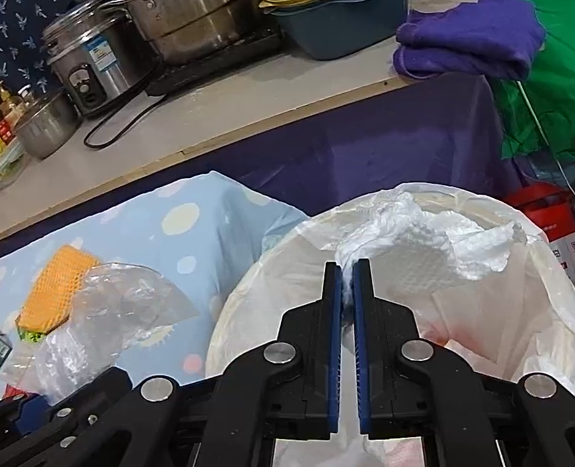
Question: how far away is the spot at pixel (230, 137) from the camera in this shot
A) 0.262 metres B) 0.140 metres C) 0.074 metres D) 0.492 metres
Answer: D) 0.492 metres

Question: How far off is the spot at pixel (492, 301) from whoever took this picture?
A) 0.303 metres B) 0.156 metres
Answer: A) 0.303 metres

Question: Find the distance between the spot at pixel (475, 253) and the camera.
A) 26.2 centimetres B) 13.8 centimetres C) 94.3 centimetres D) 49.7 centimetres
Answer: B) 13.8 centimetres

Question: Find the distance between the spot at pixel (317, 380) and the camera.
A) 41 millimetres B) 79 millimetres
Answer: B) 79 millimetres

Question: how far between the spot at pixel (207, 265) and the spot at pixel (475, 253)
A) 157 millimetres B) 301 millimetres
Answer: B) 301 millimetres

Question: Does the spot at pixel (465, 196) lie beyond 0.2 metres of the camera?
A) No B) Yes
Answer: B) Yes

